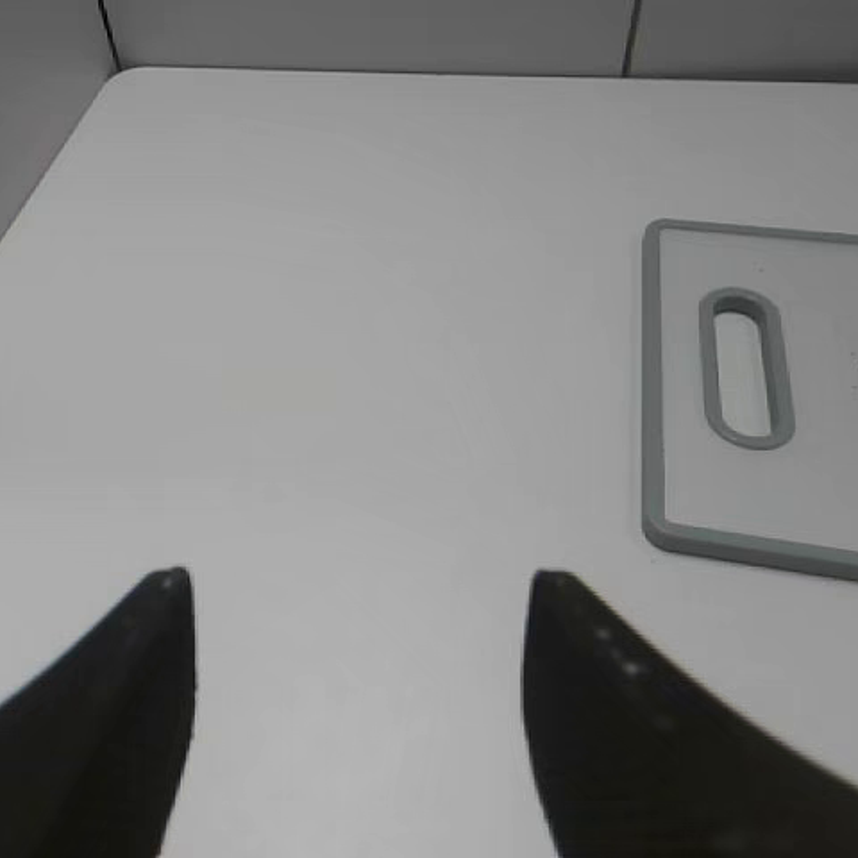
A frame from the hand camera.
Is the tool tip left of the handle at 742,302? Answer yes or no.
Yes
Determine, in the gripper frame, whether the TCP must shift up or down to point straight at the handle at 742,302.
Down
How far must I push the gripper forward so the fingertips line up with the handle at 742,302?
37.5 cm
